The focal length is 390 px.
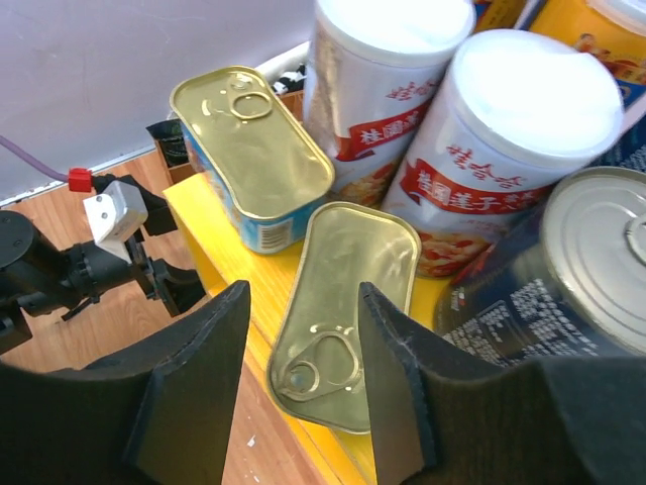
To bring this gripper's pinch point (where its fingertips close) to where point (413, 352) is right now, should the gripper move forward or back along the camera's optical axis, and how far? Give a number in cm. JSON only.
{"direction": "back", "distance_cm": 6.7}

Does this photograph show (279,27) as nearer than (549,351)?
No

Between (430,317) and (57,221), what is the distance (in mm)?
597

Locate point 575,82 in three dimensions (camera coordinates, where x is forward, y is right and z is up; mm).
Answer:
(144, 95, 58)

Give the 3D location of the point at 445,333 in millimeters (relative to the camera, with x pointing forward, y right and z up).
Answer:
(206, 66, -49)

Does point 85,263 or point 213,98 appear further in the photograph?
point 85,263

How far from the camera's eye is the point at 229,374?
0.117m

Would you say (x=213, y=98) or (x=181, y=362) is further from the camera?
(x=213, y=98)

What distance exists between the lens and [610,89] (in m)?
0.144

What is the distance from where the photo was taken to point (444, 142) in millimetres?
157

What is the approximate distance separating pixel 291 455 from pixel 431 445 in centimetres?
49.6

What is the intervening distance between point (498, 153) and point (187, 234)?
0.203 m

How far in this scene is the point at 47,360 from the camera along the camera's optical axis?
508 mm

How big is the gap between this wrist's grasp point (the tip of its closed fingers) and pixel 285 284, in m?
0.077

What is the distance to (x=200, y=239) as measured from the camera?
9.12 inches

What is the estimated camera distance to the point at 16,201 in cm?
63.1

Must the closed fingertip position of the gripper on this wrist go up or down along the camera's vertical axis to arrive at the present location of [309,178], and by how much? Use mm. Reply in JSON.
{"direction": "up", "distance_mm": 51}

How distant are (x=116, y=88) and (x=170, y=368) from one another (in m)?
0.659

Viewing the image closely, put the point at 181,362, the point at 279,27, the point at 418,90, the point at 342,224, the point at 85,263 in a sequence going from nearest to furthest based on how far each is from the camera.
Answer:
the point at 181,362 < the point at 418,90 < the point at 342,224 < the point at 85,263 < the point at 279,27

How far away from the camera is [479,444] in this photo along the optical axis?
0.044 metres

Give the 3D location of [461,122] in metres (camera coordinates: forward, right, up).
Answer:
(0.144, 0.052, 0.043)

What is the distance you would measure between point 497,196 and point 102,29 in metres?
0.583

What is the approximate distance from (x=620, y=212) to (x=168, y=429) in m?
0.162

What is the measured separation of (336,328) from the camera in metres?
0.168

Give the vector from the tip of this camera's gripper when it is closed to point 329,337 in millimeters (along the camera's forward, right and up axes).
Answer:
(16, 10, -22)

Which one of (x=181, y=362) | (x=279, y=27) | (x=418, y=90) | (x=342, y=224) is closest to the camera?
(x=181, y=362)

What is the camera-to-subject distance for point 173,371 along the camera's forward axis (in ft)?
0.242
